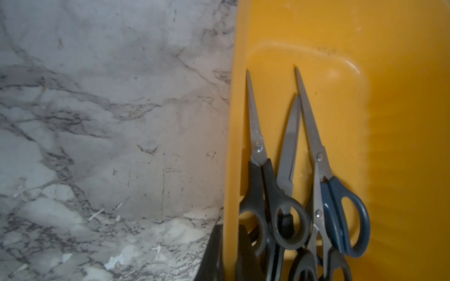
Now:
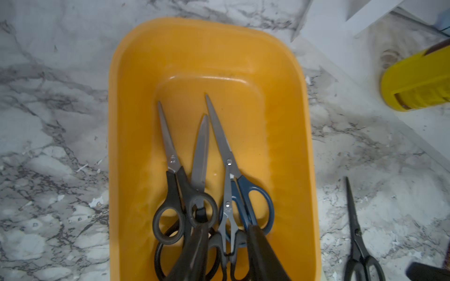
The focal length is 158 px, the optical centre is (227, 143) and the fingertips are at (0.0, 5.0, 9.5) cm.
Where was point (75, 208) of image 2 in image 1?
[85, 271]
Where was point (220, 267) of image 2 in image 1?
out of view
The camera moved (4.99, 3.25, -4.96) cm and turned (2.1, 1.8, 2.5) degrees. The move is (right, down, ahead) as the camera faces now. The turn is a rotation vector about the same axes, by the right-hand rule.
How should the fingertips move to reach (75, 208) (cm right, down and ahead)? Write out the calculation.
Same point in image 1: (85, 271)
Lens distortion: small
Without the rotation = (85, 271) rotated by (-2.1, -1.8, -2.5) degrees = (77, 292)
Parallax in y = 292 − 208 = 84 px
Pixels from centre = 292 − 143 = 149 px
Depth = (focal length × move down − pixels from centre × move ahead) / parallax = (158 × 3.25 − 149 × (-4.96)) / 84 = (513.5 − (-739.04)) / 84 = 1252.54 / 84 = 14.9 cm
Right of the camera ≈ -14.4 cm
Down from the camera ≈ 5.8 cm
From the fingertips = (right, down, depth) − fingertips = (-14.4, 5.8, 14.9) − (0.0, 5.0, 9.5) = (-14.4, 0.8, 5.4) cm
Between the fingers? no
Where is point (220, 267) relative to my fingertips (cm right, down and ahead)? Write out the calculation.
Same point in image 1: out of view, so can't triangulate
Depth by eye ≈ 17.1 cm
Right of the camera ≈ -0.8 cm
Down from the camera ≈ 12.6 cm
From the fingertips = (right, down, depth) − fingertips = (-0.8, 12.6, 17.1) − (0.0, 5.0, 9.5) = (-0.8, 7.6, 7.6) cm
Between the fingers? no
